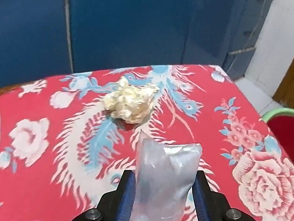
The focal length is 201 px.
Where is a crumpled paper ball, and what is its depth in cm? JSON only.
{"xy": [131, 102], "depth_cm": 21.5}
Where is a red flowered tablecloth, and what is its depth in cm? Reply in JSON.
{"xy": [8, 161], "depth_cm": 17.9}
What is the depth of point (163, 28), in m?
0.640
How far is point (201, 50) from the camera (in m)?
0.881
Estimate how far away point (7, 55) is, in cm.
34.5
